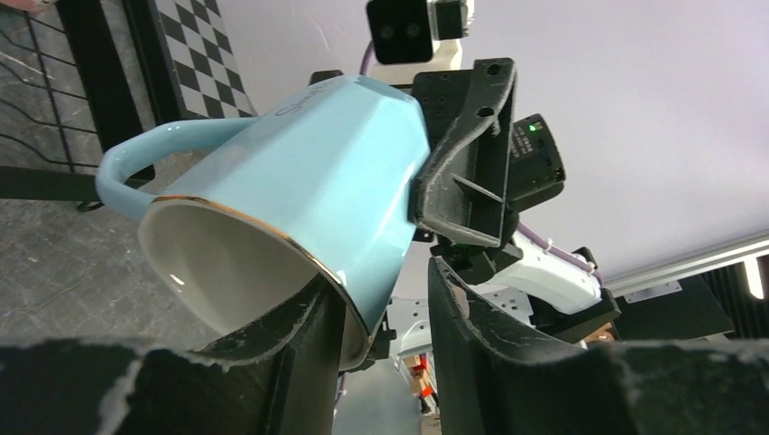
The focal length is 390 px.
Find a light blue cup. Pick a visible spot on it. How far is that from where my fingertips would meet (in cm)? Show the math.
Where the fingertips would meet: pixel (385, 267), depth: about 14.9 cm
Light blue cup: pixel (287, 210), depth: about 10.2 cm
Ahead = object depth - fingertip depth = 10.2 - 14.9 = -4.7 cm
Right of the fingertips: about -2.5 cm
Down from the fingertips: about -2.1 cm
Distance = sqrt(ahead^2 + right^2 + down^2) = sqrt((-4.7)^2 + (-2.5)^2 + (-2.1)^2) = 5.7 cm
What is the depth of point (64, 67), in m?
0.36
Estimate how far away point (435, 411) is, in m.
0.92
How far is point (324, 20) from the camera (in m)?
0.68
